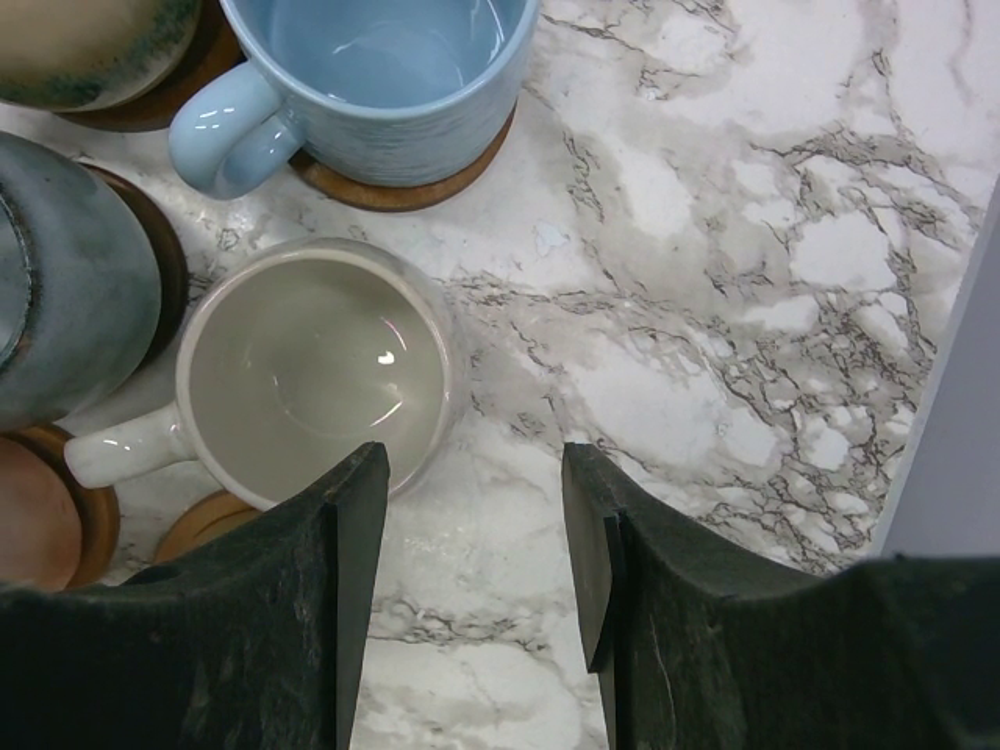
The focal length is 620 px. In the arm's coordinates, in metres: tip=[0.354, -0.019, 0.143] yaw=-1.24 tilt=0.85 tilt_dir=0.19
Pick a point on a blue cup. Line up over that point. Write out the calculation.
Blue cup: pixel (377, 64)
Spot straight below the gripper: (459, 434)
Offset right in the picture ~ -0.025 m
Offset up in the picture ~ 0.143 m
Picture right, in the arm's axes = (cos(yaw), sin(yaw)) = (cos(-1.24), sin(-1.24)) = (0.325, -0.946)
Picture up, in the arm's axes = (-sin(yaw), cos(yaw)) = (0.946, 0.325)
Move = offset right * picture right + offset up * picture up = -0.025 * (0.325, -0.946) + 0.143 * (0.946, 0.325) = (0.127, 0.070) m
Target = tip + move = (0.354, -0.019) + (0.127, 0.070) = (0.481, 0.051) m
Length of the move = sqrt(0.127**2 + 0.070**2) = 0.145 m
Lined up before the move (within 0.02 m)? 0.145 >= 0.02, so no
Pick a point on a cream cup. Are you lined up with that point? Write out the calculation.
Cream cup: pixel (305, 377)
Spot straight below the gripper: (459, 434)
Offset right in the picture ~ -0.056 m
Offset up in the picture ~ 0.015 m
Picture right, in the arm's axes = (cos(yaw), sin(yaw)) = (cos(-1.24), sin(-1.24)) = (0.325, -0.946)
Picture up, in the arm's axes = (-sin(yaw), cos(yaw)) = (0.946, 0.325)
Move = offset right * picture right + offset up * picture up = -0.056 * (0.325, -0.946) + 0.015 * (0.946, 0.325) = (-0.004, 0.058) m
Target = tip + move = (0.354, -0.019) + (-0.004, 0.058) = (0.350, 0.039) m
Length of the move = sqrt((-0.004)**2 + 0.058**2) = 0.058 m
Lined up (within 0.02 m)? 0.058 >= 0.02, so no
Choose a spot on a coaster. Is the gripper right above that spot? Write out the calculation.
Coaster: pixel (403, 197)
Spot straight below the gripper: (459, 434)
Offset right in the picture ~ -0.015 m
Offset up in the picture ~ 0.090 m
Picture right, in the arm's axes = (cos(yaw), sin(yaw)) = (cos(-1.24), sin(-1.24)) = (0.325, -0.946)
Picture up, in the arm's axes = (-sin(yaw), cos(yaw)) = (0.946, 0.325)
Move = offset right * picture right + offset up * picture up = -0.015 * (0.325, -0.946) + 0.090 * (0.946, 0.325) = (0.080, 0.043) m
Target = tip + move = (0.354, -0.019) + (0.080, 0.043) = (0.434, 0.024) m
Length of the move = sqrt(0.080**2 + 0.043**2) = 0.091 m
Lined up (within 0.02 m)? 0.091 >= 0.02, so no
